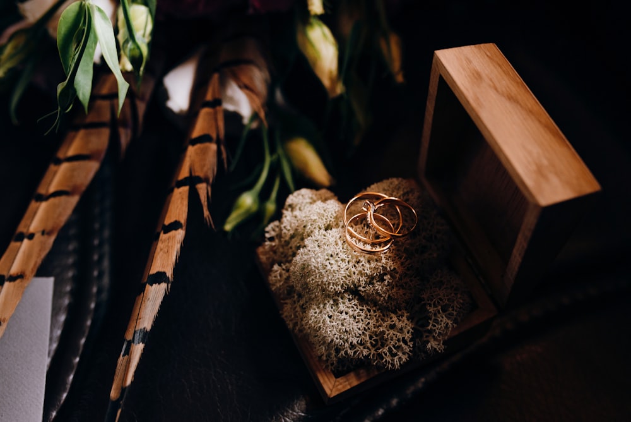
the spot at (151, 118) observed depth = 349 mm.
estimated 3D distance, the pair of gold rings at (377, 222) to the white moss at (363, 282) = 28 mm.
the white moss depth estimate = 261 mm.
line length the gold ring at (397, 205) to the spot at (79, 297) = 135 mm.
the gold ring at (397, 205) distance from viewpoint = 279 mm.
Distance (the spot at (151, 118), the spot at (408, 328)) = 166 mm.
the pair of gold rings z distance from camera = 278 mm.
